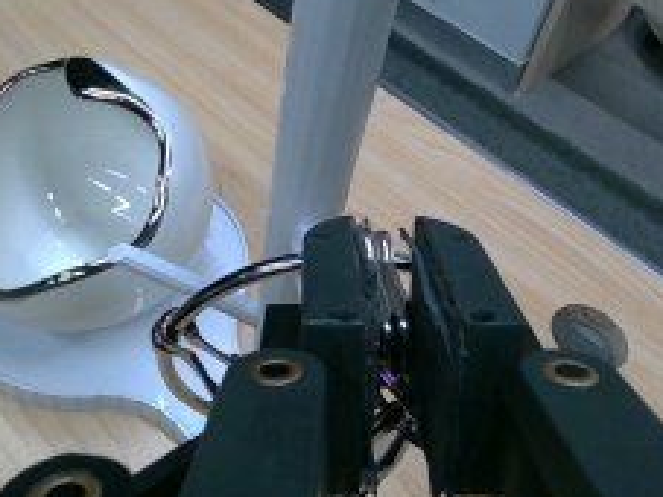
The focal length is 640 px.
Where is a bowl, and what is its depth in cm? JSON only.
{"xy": [74, 176], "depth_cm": 35.5}
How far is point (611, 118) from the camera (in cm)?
159.4
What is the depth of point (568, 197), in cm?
145.6
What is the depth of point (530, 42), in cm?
152.6
